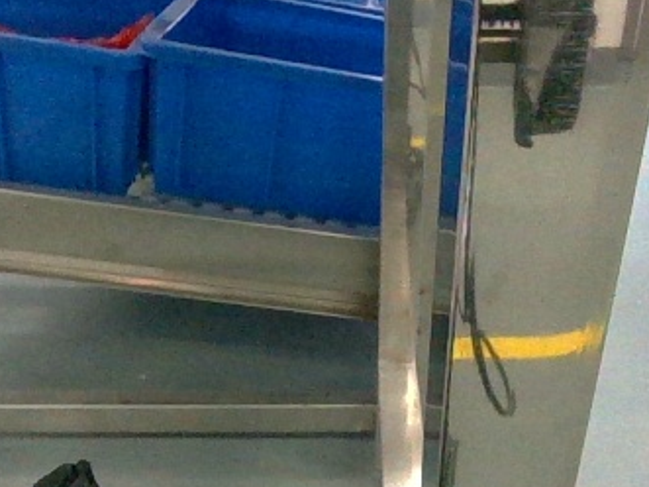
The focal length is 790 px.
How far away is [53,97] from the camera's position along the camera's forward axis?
0.843 meters

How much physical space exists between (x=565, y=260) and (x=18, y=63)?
30.24 inches

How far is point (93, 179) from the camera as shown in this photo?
0.888m

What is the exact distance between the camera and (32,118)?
2.807 feet

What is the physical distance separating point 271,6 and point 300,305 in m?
0.468

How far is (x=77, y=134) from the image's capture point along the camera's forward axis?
863mm

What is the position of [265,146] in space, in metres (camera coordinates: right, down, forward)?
(-0.065, -0.105, 0.870)

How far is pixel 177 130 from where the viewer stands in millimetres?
861

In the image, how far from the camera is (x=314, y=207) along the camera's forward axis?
0.908 m

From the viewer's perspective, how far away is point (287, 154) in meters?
0.876

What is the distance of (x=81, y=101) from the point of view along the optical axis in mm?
843

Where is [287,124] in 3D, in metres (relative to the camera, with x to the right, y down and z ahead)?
(-0.041, -0.127, 0.858)

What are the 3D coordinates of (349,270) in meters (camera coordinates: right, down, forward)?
(0.028, 0.031, 0.876)

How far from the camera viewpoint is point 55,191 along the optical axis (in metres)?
0.856
